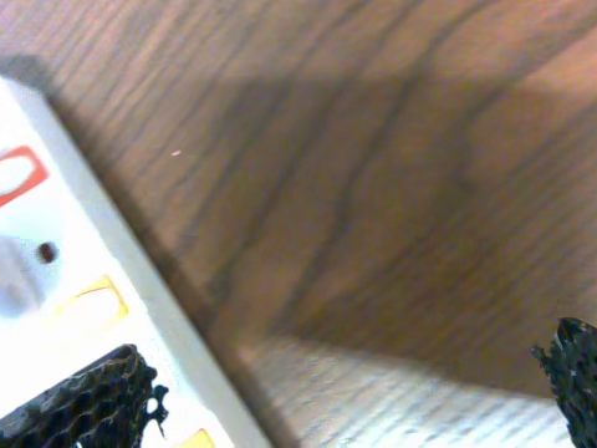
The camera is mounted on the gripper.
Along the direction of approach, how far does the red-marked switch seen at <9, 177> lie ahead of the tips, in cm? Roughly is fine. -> That'd be 5 centimeters.
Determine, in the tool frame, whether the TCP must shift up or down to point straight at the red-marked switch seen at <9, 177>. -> Move up.
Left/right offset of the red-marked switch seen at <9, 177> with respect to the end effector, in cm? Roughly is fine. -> From here, 10 centimeters to the left.
